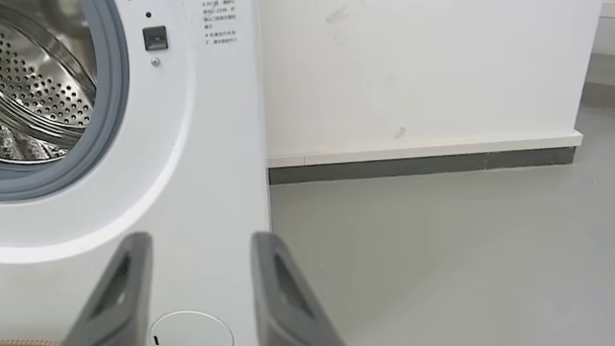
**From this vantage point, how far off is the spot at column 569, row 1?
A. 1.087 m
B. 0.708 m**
A

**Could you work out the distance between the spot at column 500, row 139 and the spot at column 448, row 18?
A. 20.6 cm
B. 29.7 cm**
B

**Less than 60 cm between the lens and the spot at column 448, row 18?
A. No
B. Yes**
A

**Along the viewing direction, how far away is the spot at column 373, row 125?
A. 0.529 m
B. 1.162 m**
B

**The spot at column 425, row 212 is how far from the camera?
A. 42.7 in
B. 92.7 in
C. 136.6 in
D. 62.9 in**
A

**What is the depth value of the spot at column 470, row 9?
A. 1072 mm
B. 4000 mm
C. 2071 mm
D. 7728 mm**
A

